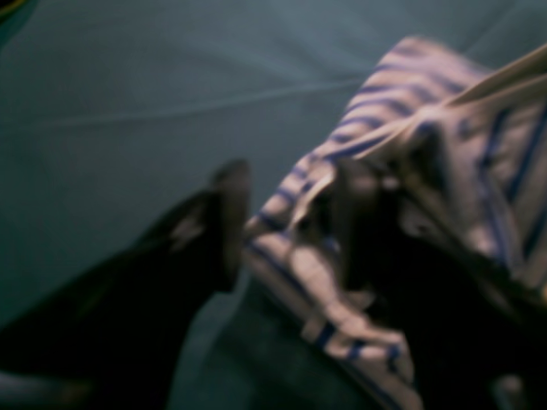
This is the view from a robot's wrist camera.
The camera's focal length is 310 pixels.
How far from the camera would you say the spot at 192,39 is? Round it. Approximately 32 centimetres
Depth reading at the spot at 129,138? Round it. Approximately 29 centimetres
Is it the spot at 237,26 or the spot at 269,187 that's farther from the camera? The spot at 237,26
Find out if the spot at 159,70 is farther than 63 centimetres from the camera Nope
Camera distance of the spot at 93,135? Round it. Approximately 30 centimetres
